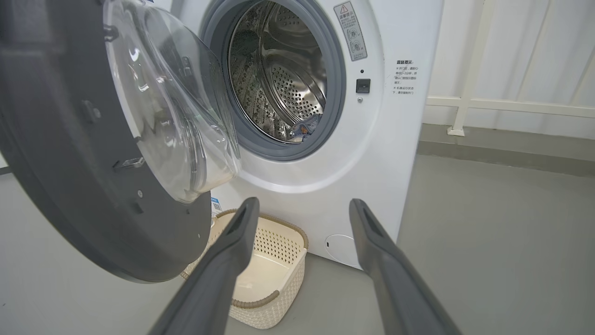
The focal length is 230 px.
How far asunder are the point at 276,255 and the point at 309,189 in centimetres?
23.7

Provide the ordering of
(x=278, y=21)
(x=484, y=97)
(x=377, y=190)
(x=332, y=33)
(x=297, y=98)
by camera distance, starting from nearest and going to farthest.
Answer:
(x=332, y=33), (x=377, y=190), (x=278, y=21), (x=297, y=98), (x=484, y=97)

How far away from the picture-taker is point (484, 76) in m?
0.936

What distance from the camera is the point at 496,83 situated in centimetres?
92.8

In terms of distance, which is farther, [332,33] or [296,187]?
[296,187]

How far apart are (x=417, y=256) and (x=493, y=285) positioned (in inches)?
6.68

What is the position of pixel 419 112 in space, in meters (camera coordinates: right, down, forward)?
(0.181, -0.081, 0.335)

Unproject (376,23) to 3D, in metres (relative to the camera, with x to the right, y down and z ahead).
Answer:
(0.111, -0.199, 0.312)

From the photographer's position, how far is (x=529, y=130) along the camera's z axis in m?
0.998

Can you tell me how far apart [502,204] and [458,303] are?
17.77 inches

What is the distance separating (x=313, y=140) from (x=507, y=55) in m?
0.992

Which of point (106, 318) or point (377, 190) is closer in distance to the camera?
point (377, 190)

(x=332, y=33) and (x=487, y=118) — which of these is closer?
(x=332, y=33)

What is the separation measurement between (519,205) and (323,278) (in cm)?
70.9

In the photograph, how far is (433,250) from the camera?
615 mm

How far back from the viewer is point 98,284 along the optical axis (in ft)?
2.021

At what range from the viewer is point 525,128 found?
1.000 m

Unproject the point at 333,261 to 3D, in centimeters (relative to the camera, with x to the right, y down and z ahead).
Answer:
(9.8, 25.3, 61.0)

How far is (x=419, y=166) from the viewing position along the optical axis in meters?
0.983

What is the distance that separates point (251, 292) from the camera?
1.836 feet

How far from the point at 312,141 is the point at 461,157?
87.5 cm

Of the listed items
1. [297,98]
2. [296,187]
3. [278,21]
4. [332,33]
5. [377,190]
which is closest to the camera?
[332,33]

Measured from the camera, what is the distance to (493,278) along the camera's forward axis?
0.525 metres
